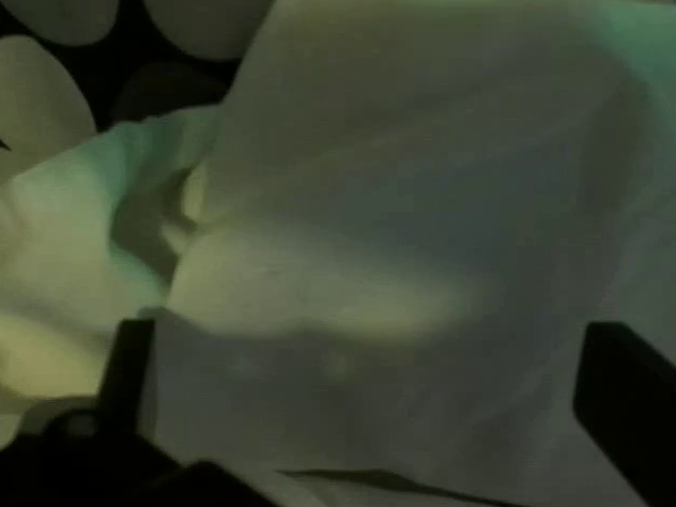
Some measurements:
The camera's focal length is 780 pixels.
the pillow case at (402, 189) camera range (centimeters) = 15.3
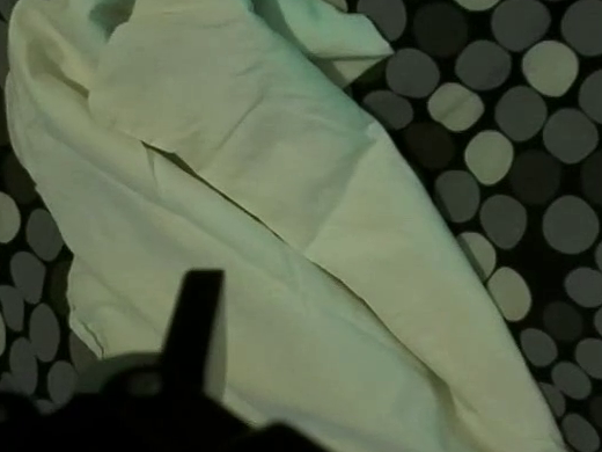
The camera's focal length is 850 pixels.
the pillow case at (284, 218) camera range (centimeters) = 50.1
